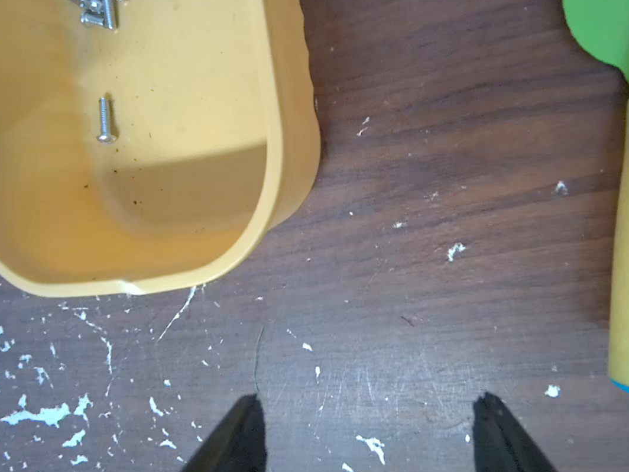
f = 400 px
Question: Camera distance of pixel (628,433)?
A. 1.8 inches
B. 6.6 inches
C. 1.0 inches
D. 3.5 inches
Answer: B

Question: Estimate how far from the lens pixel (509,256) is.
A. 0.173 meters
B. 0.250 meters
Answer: A

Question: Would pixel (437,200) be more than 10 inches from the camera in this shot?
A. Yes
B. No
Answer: B

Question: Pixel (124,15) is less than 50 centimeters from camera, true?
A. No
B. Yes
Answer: B

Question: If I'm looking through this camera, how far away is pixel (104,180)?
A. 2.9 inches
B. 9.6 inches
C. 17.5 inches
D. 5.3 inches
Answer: B

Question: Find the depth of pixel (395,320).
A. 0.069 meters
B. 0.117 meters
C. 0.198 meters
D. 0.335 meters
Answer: C

